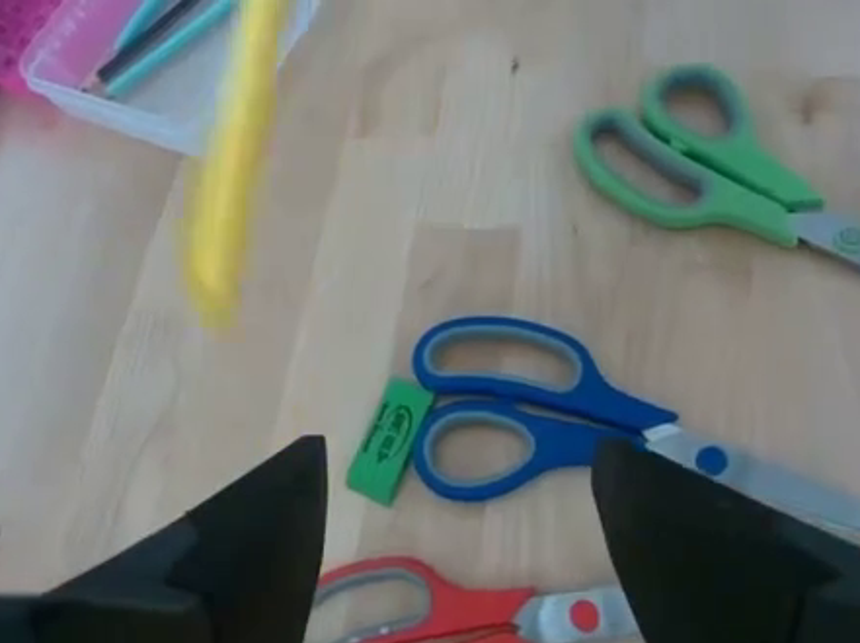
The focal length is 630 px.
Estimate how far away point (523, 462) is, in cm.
23.3
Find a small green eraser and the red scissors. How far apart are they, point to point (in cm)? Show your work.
Small green eraser: at (377, 468), depth ≈ 24.8 cm
Red scissors: at (508, 624), depth ≈ 21.8 cm
Gap across the image ≈ 6.8 cm
Depth gap = 24.8 − 21.8 = 3.0 cm
Distance = √(gap across the image² + depth gap²) = √(6.8² + 3.0²) = 7.4 cm
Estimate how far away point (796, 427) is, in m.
0.22
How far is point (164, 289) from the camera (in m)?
0.31
